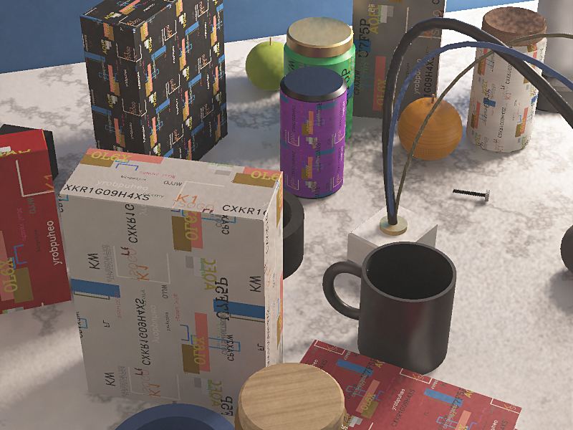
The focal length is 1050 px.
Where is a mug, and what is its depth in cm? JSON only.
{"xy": [397, 319], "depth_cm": 84.2}
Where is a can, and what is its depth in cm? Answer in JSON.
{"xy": [312, 131], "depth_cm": 102.7}
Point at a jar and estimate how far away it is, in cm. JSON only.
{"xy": [503, 85], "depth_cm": 109.5}
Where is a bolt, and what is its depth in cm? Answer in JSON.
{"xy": [473, 193], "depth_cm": 107.8}
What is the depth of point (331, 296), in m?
0.906
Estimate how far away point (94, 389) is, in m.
0.859
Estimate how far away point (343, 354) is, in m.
0.863
